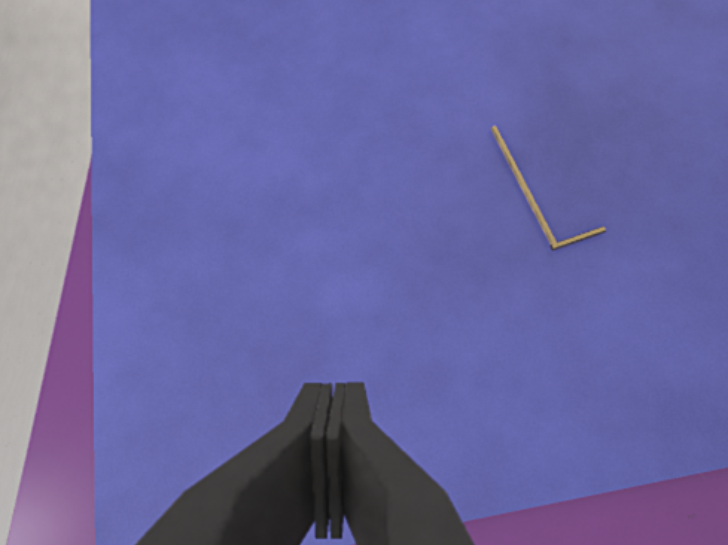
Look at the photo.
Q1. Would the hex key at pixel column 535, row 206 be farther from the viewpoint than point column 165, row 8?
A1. no

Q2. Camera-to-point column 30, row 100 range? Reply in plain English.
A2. Roughly 136.7 cm from the viewpoint.

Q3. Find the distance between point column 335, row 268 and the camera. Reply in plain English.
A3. Estimated at 22.3 cm.

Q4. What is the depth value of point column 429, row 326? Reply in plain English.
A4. Depth: 21.2 cm.

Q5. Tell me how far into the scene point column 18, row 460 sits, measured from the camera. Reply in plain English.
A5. Its depth is about 104.7 cm.

